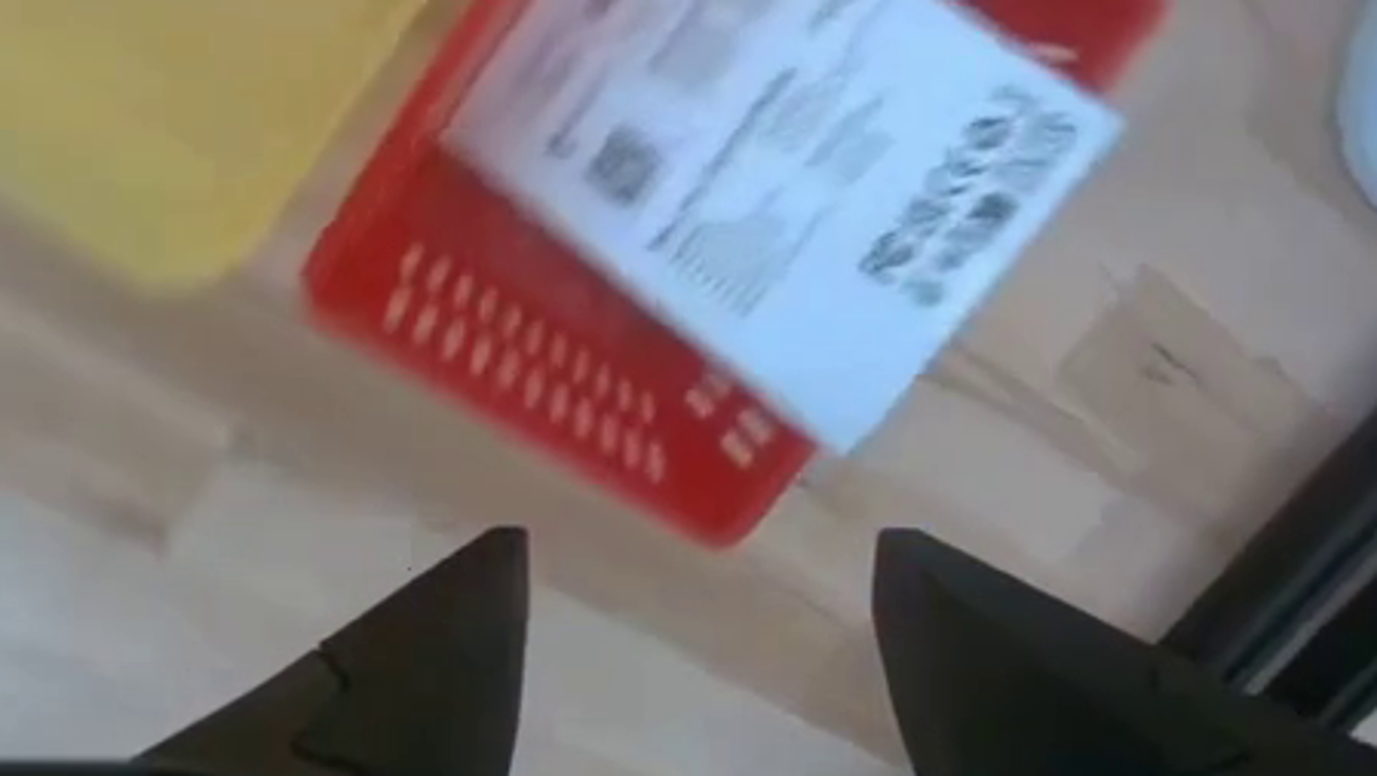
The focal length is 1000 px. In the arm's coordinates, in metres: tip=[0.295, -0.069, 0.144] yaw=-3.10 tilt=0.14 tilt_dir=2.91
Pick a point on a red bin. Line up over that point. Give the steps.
Red bin: pixel (544, 338)
Going straight down, the gripper lands at: (586, 263)
Error right in the image ≈ -0.010 m
Error up in the image ≈ -0.017 m
Image right, in the arm's axes = (cos(yaw), sin(yaw)) = (cos(-3.10), sin(-3.10)) = (-0.999, -0.042)
Image up, in the arm's axes = (-sin(yaw), cos(yaw)) = (0.042, -0.999)
Move = error right * image right + error up * image up = -0.010 * (-0.999, -0.042) + (-0.017) * (0.042, -0.999) = (0.009, 0.017) m
Goal = tip + move = (0.295, -0.069) + (0.009, 0.017) = (0.304, -0.052) m
Distance to move = sqrt(0.009^2 + 0.017^2) = 0.019 m
Lined up to begin with (within 0.02 m)? 0.019 < 0.02, so yes
